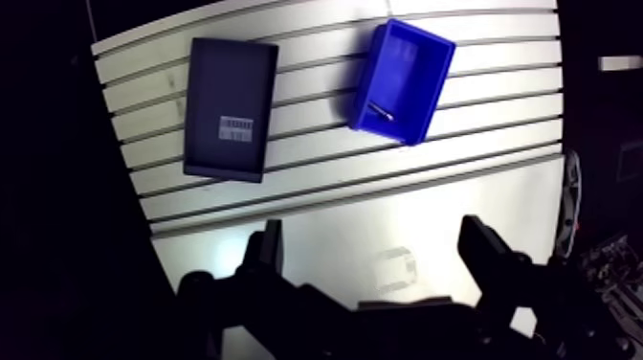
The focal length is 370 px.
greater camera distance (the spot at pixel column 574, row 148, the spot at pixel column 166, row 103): the spot at pixel column 574, row 148
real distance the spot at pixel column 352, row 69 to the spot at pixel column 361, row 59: 20 mm
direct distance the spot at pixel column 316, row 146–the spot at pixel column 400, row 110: 144 mm
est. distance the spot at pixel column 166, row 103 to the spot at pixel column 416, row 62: 393 mm
